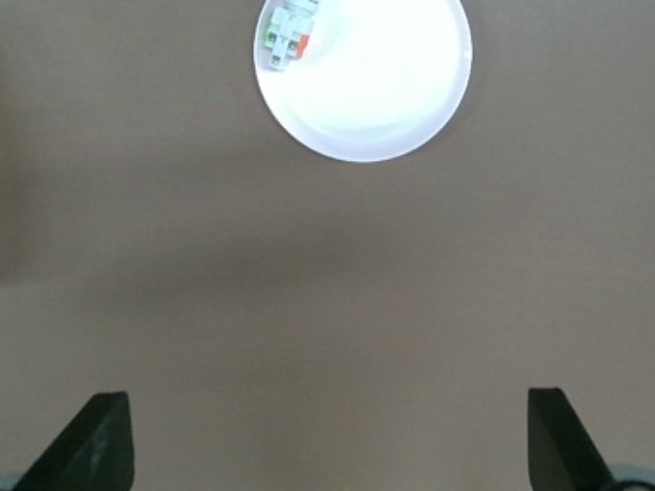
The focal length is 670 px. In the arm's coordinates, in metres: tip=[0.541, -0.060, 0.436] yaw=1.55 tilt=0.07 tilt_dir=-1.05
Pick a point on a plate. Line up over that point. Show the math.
Plate: pixel (379, 78)
Where the gripper would land: (386, 152)
Gap right in the picture ≈ -0.006 m
Gap up in the picture ≈ 0.064 m
Picture right, in the arm's axes = (cos(yaw), sin(yaw)) = (cos(1.55), sin(1.55)) = (0.021, 1.000)
Picture up, in the arm's axes = (-sin(yaw), cos(yaw)) = (-1.000, 0.021)
Move = gap right × picture right + gap up × picture up = -0.006 × (0.021, 1.000) + 0.064 × (-1.000, 0.021) = (-0.064, -0.005) m
New position = tip + move = (0.541, -0.060) + (-0.064, -0.005) = (0.477, -0.065) m
Distance to move = √((-0.064)² + (-0.005)²) = 0.064 m
Lined up before the move (within 0.02 m)? 0.064 ≥ 0.02, so no
